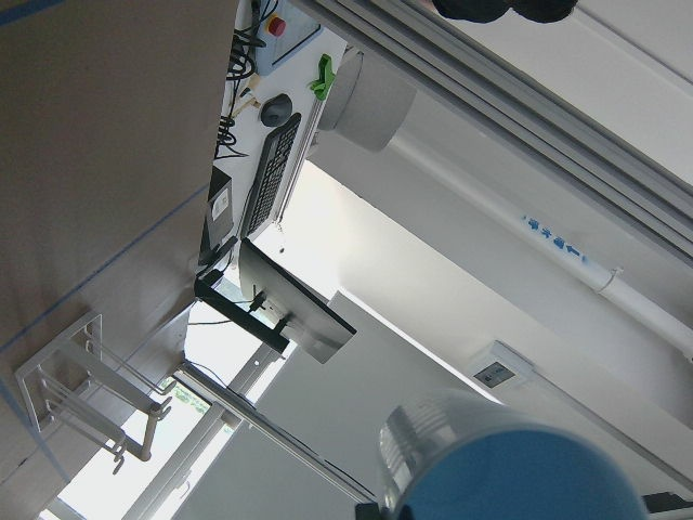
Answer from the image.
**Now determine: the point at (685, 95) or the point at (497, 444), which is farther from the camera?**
the point at (685, 95)

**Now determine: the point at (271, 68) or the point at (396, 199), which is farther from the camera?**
the point at (396, 199)

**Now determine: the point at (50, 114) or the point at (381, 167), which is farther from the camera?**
the point at (381, 167)

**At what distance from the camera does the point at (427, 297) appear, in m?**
2.7 m

